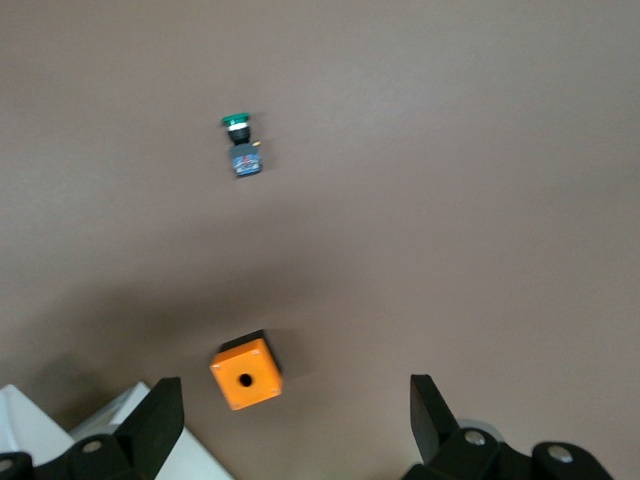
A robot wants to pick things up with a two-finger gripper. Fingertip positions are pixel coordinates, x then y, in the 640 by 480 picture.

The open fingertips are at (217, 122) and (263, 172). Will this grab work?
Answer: Yes

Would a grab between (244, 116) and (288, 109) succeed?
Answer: No

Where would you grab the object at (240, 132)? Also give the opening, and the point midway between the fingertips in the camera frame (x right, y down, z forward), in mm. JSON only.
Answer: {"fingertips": [[225, 149], [267, 139]], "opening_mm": 59, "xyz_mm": [-103, -132, 524]}

